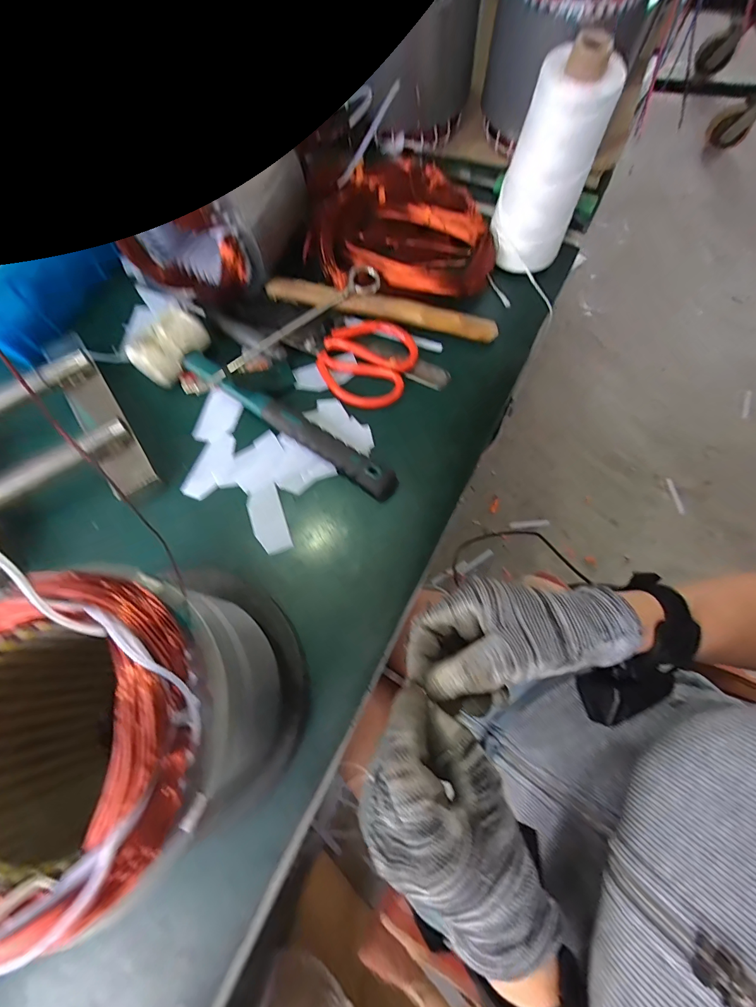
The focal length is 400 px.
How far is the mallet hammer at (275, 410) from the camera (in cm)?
37.6
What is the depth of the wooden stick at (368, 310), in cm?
42.7
